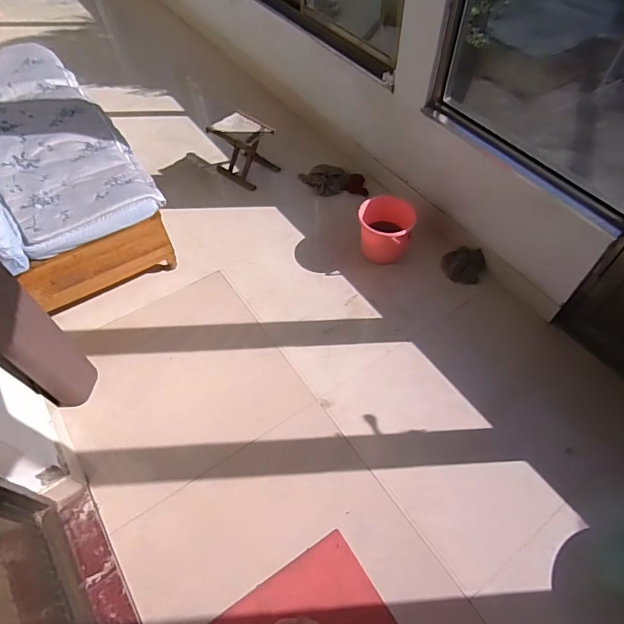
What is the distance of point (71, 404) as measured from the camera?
154.6cm

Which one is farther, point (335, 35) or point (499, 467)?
point (335, 35)

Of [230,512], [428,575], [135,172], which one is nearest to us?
[428,575]

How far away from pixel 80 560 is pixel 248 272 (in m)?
1.190

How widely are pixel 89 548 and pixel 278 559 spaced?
56.6cm

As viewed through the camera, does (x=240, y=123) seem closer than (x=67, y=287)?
No

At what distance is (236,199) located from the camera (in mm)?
2287

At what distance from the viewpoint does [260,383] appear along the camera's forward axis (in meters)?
1.607

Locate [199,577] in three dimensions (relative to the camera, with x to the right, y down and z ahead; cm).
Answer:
(-32.6, 77.9, 122.8)

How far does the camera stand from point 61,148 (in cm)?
181.4

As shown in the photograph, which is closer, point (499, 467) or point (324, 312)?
point (499, 467)

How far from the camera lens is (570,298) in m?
1.636

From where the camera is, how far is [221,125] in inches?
81.92

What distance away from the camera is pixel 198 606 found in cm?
118.9

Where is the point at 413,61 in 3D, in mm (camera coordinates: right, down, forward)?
(401, -977, 1664)

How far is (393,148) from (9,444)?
188.2 centimetres

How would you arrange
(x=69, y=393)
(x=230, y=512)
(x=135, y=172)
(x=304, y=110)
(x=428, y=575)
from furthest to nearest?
(x=304, y=110)
(x=135, y=172)
(x=69, y=393)
(x=230, y=512)
(x=428, y=575)

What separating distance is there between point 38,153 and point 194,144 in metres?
0.826

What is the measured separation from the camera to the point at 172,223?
6.427 ft

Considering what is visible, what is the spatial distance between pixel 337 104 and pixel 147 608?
7.418 feet

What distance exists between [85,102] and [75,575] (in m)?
1.863

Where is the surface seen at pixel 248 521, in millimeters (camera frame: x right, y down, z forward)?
(-195, 660, 1317)

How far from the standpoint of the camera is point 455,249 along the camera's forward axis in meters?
1.872
